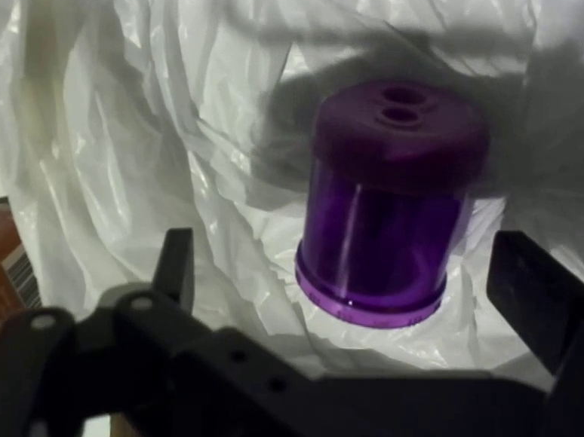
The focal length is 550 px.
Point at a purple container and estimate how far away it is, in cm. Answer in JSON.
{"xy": [399, 130], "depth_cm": 14.0}
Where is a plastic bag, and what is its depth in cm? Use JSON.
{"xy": [178, 16], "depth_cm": 17.2}
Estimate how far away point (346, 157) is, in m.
0.142
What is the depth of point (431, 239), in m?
0.148
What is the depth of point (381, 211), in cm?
14.3
